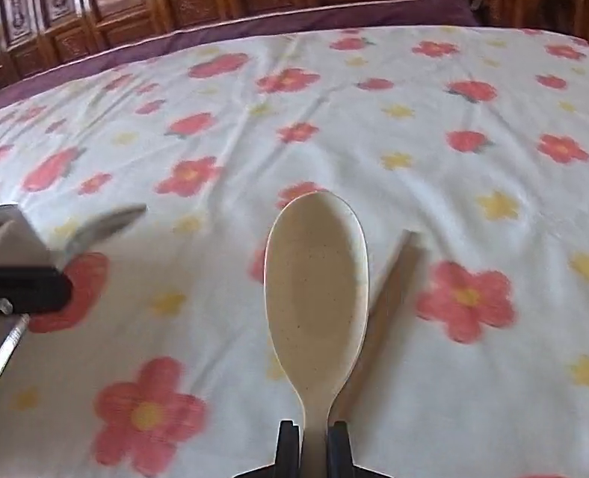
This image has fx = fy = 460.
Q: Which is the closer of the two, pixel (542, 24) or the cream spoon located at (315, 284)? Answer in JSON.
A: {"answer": "cream spoon located at (315, 284)"}
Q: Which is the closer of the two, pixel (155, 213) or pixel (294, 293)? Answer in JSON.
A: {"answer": "pixel (294, 293)"}
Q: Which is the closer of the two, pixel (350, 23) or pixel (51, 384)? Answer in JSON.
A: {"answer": "pixel (51, 384)"}
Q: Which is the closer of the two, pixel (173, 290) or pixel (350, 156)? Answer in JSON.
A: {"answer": "pixel (173, 290)"}
